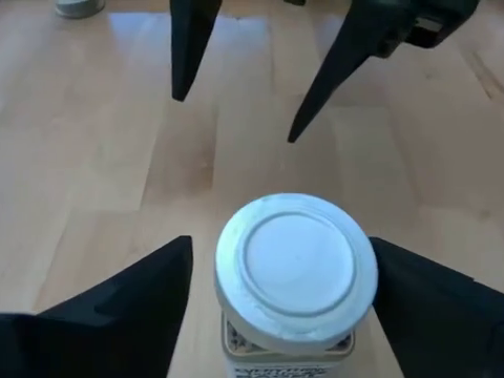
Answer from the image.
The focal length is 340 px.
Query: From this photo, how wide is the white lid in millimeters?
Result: 44 mm.
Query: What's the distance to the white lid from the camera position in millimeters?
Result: 93 mm.
